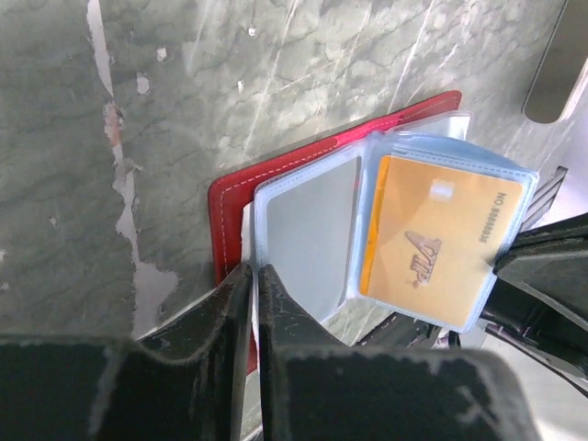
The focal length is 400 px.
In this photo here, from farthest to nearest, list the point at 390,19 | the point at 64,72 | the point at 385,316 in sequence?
the point at 385,316, the point at 390,19, the point at 64,72

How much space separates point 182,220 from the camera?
0.123 metres

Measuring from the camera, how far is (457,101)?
0.748ft

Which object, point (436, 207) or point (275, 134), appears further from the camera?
point (436, 207)

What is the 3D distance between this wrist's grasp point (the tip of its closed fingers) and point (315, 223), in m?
0.036

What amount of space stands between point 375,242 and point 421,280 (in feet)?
0.093

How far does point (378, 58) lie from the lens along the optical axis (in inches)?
6.29

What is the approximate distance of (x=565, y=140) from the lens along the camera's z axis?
516 mm

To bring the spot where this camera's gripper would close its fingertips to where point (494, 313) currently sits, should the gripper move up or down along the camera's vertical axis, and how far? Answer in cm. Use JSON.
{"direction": "down", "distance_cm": 7.4}

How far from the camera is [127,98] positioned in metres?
0.094

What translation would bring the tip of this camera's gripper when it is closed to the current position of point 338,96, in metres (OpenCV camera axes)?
(0.032, -0.065, 0.004)

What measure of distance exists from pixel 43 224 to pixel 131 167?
25mm

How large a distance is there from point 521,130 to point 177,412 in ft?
1.244

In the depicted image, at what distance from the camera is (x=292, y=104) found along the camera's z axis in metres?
0.136

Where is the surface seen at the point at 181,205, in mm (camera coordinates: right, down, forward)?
(-35, -5, 120)

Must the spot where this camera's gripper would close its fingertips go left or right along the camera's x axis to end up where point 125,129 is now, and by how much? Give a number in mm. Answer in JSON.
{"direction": "left", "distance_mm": 27}

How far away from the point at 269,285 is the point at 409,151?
8.8 centimetres

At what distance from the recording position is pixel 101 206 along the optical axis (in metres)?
0.101

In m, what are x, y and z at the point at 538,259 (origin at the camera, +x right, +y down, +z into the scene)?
(0.098, 0.016, 0.164)

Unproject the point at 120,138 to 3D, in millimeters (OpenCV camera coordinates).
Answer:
(-44, -21, 97)

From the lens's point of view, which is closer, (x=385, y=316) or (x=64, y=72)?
(x=64, y=72)

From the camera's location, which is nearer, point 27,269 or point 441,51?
point 27,269

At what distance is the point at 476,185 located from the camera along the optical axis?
0.160 m

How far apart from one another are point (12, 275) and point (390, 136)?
147 mm

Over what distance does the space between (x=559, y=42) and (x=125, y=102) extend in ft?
1.055

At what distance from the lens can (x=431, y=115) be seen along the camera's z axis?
211 mm

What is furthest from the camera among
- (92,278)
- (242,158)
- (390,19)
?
(390,19)
